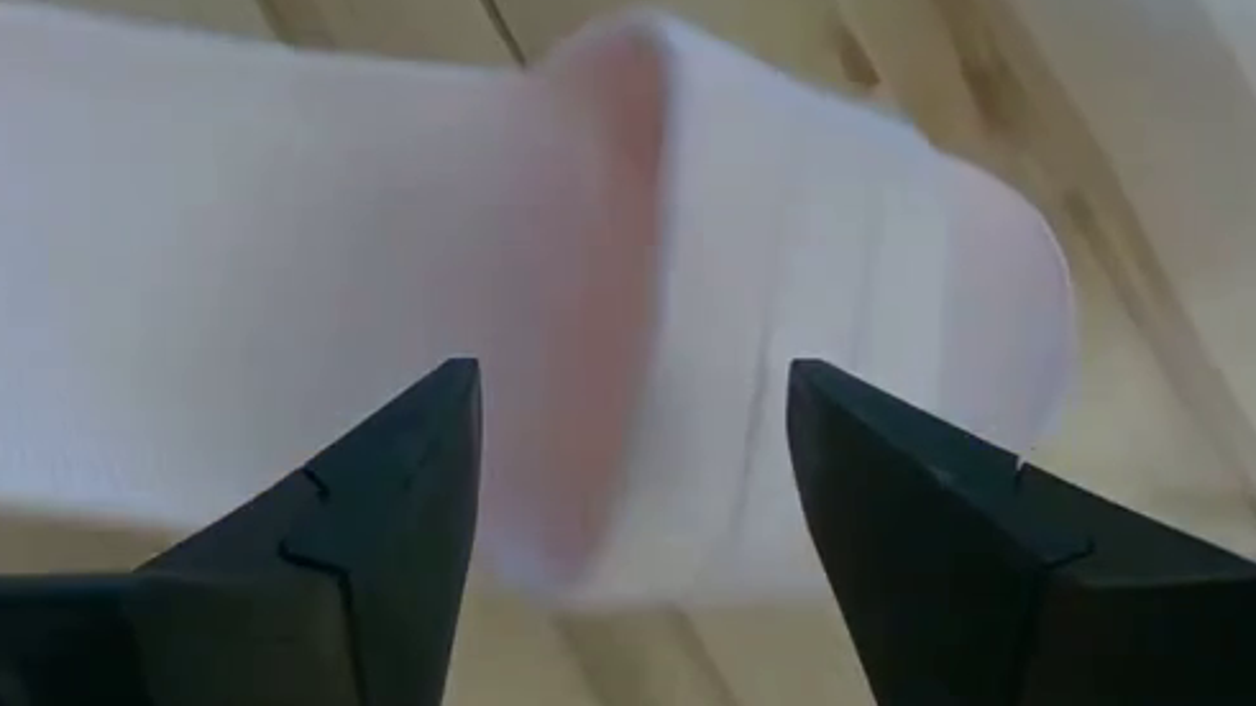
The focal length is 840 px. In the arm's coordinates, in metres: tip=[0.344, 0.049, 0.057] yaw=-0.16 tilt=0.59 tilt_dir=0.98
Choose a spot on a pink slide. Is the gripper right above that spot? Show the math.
Pink slide: at (139, 239)
Spot straight below the gripper: (629, 395)
Error right in the picture ≈ -0.073 m
Error up in the picture ≈ 0.025 m
Picture right, in the arm's axes = (cos(yaw), sin(yaw)) = (cos(-0.16), sin(-0.16)) = (0.987, -0.159)
Picture up, in the arm's axes = (-sin(yaw), cos(yaw)) = (0.159, 0.987)
Move = error right × picture right + error up × picture up = -0.073 × (0.987, -0.159) + 0.025 × (0.159, 0.987) = (-0.068, 0.036) m
New position = tip + move = (0.344, 0.049) + (-0.068, 0.036) = (0.276, 0.085) m
Length of the move = √((-0.068)² + 0.036²) = 0.077 m
Lined up (within 0.02 m)? 0.077 ≥ 0.02, so no
